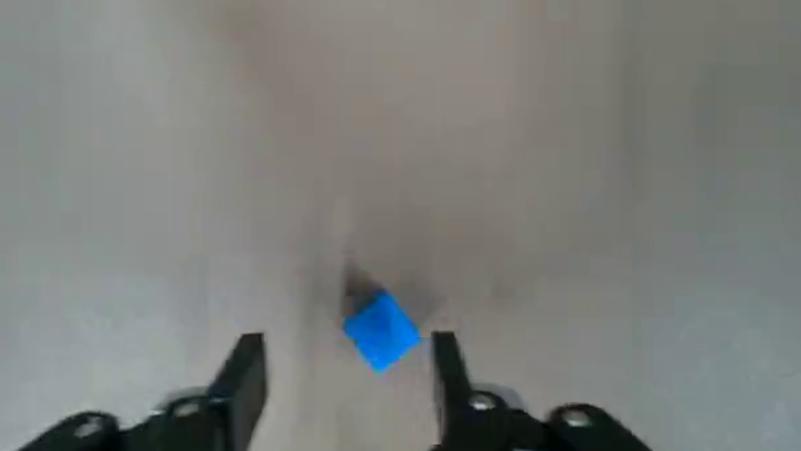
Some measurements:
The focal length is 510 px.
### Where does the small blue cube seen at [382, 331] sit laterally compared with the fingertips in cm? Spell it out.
one centimetre to the right

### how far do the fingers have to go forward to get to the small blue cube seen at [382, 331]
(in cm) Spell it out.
three centimetres

